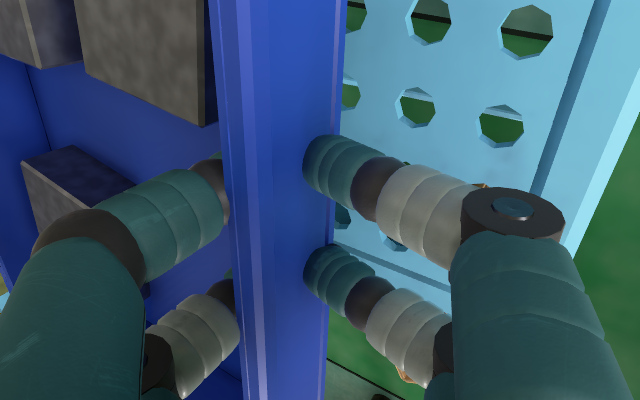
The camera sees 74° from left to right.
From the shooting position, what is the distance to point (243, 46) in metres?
0.075

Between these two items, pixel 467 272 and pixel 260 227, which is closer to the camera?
pixel 467 272

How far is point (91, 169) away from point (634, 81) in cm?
20.2

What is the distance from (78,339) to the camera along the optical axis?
2.06 inches

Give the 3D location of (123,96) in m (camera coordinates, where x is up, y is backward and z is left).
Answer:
(0.040, -0.167, 0.077)

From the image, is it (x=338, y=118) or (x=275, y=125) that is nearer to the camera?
(x=275, y=125)

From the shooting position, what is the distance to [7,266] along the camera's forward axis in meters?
0.219

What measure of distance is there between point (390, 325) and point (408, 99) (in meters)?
0.561

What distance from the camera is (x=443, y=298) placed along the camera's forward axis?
0.628 feet

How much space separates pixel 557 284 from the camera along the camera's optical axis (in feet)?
0.199

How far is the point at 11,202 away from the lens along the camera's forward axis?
21.1 centimetres

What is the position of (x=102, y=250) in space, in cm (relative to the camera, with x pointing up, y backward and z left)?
(-0.8, -6.8, 3.4)

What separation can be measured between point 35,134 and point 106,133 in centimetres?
5.5

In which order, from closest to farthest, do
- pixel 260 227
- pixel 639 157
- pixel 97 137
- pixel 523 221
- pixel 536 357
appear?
1. pixel 536 357
2. pixel 523 221
3. pixel 260 227
4. pixel 97 137
5. pixel 639 157

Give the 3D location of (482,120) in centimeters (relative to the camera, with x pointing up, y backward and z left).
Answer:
(10.8, -58.5, -22.2)

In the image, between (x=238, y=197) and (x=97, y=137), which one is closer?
(x=238, y=197)

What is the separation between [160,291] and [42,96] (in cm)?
10.9

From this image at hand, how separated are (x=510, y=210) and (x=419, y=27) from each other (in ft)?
1.826

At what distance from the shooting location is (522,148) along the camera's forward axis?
14.3 cm

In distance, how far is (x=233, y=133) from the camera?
0.278 feet

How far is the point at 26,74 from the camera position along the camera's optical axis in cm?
20.0

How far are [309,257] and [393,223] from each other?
0.046 m

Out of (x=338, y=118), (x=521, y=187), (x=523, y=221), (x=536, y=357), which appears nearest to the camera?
(x=536, y=357)
